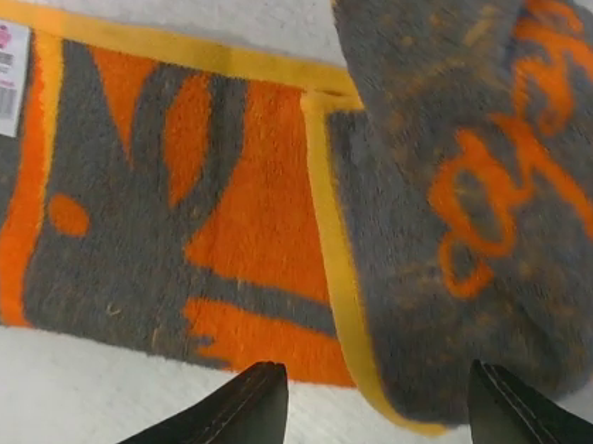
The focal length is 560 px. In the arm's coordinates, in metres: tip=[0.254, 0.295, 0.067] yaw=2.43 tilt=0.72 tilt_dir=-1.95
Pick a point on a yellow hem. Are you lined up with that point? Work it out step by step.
Yellow hem: at (143, 41)
Where the gripper would land if lowered vertically: (395, 338)
Error right in the picture ≈ -0.105 m
Error up in the picture ≈ 0.101 m
Picture right, in the arm's axes = (cos(yaw), sin(yaw)) = (cos(2.43), sin(2.43)) = (-0.757, 0.653)
Picture up, in the arm's axes = (-sin(yaw), cos(yaw)) = (-0.653, -0.757)
Move = error right · picture right + error up · picture up = -0.105 · (-0.757, 0.653) + 0.101 · (-0.653, -0.757) = (0.014, -0.145) m
Target = tip + move = (0.254, 0.295) + (0.014, -0.145) = (0.268, 0.150) m
Length of the move = √(0.014² + (-0.145)²) = 0.146 m
Lined up (within 0.02 m)? 0.146 ≥ 0.02, so no
